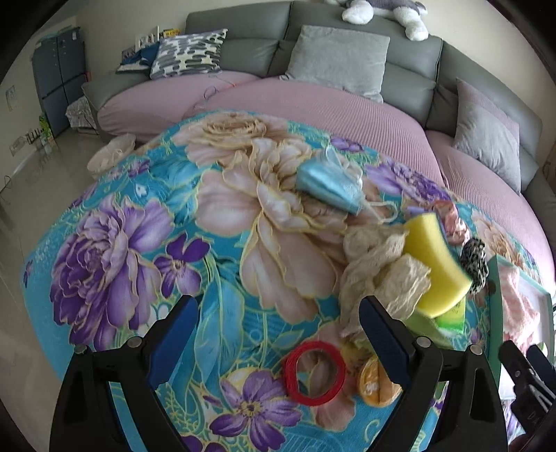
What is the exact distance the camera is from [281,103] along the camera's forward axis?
48.9 cm

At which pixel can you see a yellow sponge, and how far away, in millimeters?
[435, 266], 150 millimeters

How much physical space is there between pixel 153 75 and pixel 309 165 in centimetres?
113.5

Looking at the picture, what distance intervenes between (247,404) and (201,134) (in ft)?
1.34

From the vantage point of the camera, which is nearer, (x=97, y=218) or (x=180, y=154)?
(x=97, y=218)

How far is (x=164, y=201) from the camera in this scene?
253mm

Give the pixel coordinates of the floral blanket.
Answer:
(146,223)

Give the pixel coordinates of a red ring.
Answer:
(314, 372)

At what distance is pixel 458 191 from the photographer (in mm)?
388

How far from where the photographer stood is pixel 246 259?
0.22 metres

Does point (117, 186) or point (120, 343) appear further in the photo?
point (117, 186)

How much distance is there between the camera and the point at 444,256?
15.0cm

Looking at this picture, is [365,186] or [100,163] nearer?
[365,186]

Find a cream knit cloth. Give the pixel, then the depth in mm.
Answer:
(379, 275), 165 mm

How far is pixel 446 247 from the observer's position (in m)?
0.16

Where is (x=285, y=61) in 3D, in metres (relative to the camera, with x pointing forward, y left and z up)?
(0.765, -0.038, 0.857)

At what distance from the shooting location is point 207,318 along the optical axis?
0.18 m

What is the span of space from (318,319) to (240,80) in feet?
3.15

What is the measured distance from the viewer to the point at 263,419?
128 mm

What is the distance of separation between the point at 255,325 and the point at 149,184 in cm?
24.4

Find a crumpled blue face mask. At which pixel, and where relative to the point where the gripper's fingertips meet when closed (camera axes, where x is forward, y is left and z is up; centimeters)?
[328,184], offset (11.2, -6.1, 10.0)

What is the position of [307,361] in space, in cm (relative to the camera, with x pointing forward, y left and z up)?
(16.2, -2.6, -10.5)
